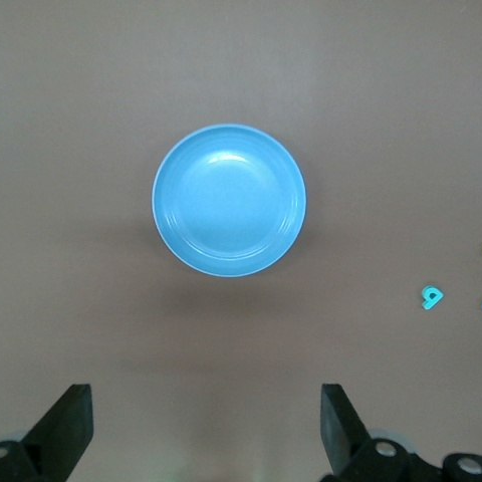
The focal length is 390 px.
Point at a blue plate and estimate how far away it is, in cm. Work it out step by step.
Pixel: (230, 201)
Opposite edges: (153, 200), (305, 200)
Size in pixels = 305 − 153 = 152 px
Actual size ≈ 19.7 cm
Distance from the camera = focal length × actual size ÷ size in pixels = 390 × 19.7 ÷ 152 = 50.5 cm
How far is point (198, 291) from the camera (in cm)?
55.5
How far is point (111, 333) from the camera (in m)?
0.571
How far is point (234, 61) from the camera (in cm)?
48.6
